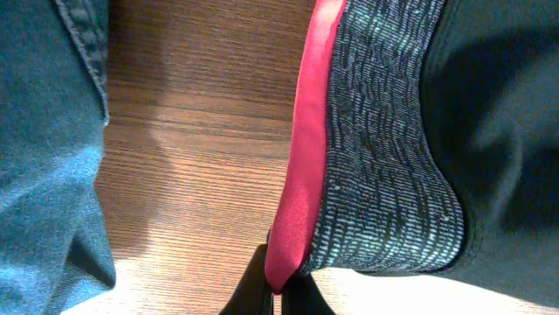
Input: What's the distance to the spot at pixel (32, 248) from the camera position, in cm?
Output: Approximately 11.0 centimeters.
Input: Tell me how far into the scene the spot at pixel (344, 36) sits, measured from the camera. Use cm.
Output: About 13.0 centimeters from the camera.
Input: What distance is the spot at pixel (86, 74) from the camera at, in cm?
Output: The depth is 11.1 centimeters.
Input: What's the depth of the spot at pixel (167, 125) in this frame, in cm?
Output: 14.5 centimeters, roughly.
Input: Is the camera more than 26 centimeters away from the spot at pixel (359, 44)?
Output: no
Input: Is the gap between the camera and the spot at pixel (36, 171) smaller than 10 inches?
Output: yes
